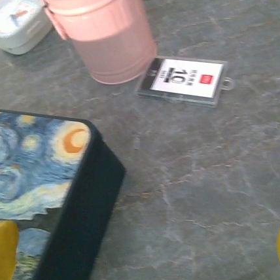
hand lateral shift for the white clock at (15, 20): 8 in to the left
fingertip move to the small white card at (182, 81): 1 in to the right / 0 in up / 8 in forward
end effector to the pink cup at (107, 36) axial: 8 in
